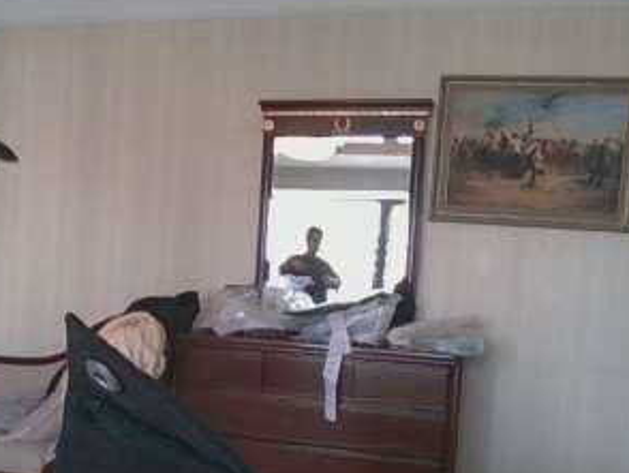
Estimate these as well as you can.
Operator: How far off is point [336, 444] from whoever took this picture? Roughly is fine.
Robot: 325 cm
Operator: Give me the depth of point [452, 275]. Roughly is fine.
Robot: 369 cm
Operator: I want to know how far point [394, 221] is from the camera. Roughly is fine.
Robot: 370 cm
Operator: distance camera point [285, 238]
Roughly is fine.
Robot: 379 cm
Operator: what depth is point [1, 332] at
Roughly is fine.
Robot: 413 cm
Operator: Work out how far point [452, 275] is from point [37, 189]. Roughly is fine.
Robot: 206 cm
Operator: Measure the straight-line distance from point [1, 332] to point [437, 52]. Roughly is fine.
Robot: 249 cm
